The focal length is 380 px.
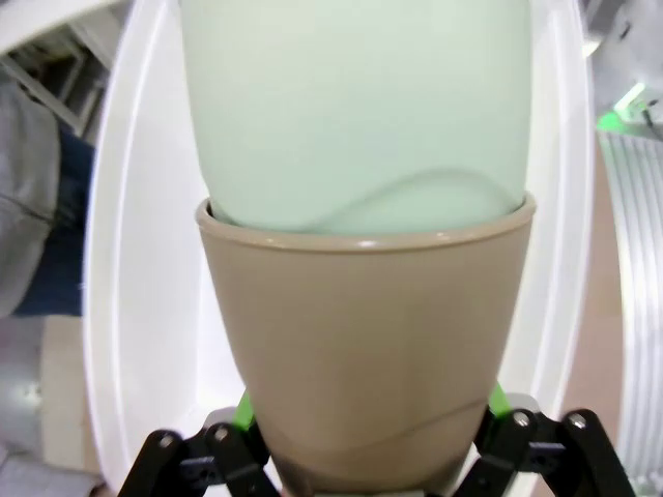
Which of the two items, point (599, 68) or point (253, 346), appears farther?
point (599, 68)

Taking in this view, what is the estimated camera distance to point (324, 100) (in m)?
0.054

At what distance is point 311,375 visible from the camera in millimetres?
72

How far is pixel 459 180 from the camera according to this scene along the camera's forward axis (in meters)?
0.061

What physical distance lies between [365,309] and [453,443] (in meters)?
0.056

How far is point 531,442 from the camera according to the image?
8.1cm

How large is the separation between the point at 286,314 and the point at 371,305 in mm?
16

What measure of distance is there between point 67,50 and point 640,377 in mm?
2972

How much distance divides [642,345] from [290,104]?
63.1 centimetres

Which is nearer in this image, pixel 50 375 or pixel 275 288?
pixel 275 288

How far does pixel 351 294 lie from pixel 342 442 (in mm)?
41

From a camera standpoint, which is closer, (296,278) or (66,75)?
(296,278)

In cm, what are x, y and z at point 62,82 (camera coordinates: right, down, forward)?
(-171.2, -109.3, 175.8)

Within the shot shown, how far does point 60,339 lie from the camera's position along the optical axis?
137.5 centimetres

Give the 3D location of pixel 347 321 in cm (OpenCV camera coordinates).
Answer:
(0.3, 1.2, 6.4)

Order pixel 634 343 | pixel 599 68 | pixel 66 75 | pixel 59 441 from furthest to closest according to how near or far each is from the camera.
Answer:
pixel 66 75, pixel 59 441, pixel 599 68, pixel 634 343

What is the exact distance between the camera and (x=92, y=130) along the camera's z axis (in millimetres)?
1705

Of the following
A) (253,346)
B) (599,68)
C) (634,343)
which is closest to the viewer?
(253,346)

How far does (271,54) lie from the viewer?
52 mm

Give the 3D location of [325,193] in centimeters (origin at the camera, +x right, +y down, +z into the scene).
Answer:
(-0.1, -1.0, 6.1)

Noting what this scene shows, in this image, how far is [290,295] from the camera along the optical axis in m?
0.064

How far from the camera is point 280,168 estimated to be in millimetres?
60

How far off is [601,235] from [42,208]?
0.715 metres
